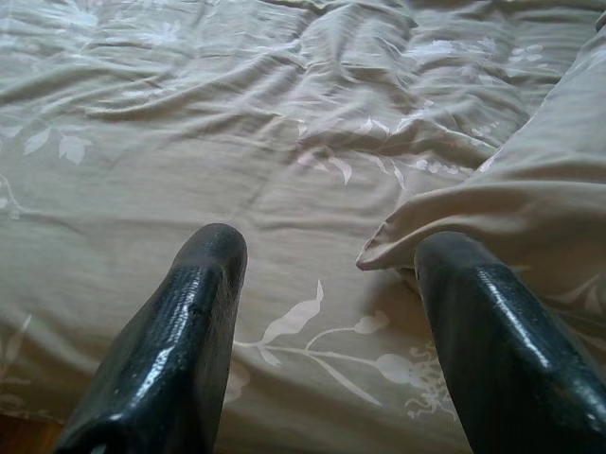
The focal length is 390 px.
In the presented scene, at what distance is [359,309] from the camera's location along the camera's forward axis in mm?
336

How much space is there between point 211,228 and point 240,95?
0.398 m

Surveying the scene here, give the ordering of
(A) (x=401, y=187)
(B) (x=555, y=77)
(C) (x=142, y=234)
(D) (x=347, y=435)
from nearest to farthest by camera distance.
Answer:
1. (D) (x=347, y=435)
2. (C) (x=142, y=234)
3. (A) (x=401, y=187)
4. (B) (x=555, y=77)

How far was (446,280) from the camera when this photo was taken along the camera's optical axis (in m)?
0.085

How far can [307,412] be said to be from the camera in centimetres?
30.8

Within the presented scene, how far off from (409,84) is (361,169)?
15.7 centimetres

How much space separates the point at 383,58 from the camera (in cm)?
50.9

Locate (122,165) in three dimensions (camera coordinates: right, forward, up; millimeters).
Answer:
(-195, 405, 64)

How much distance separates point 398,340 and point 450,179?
0.192 m

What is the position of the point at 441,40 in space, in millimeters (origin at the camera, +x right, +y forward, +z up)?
(193, 541, 265)

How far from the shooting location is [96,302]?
1.086 feet

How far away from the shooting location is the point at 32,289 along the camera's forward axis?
0.335 metres

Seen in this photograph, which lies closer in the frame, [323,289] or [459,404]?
[459,404]

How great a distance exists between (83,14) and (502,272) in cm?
64.5

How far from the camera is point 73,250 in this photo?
35.4cm

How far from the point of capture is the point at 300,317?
33.1 centimetres

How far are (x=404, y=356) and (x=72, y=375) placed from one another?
0.923ft

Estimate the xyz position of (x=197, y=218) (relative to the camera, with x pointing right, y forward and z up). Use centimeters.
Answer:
(-10.7, 37.7, 0.7)

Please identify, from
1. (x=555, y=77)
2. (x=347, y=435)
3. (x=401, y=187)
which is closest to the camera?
(x=347, y=435)

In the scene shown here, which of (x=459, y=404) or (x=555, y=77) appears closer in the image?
(x=459, y=404)

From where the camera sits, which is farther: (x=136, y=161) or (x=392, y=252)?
(x=136, y=161)

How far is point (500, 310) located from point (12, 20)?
68.0 cm

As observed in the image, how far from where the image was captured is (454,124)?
44.8cm
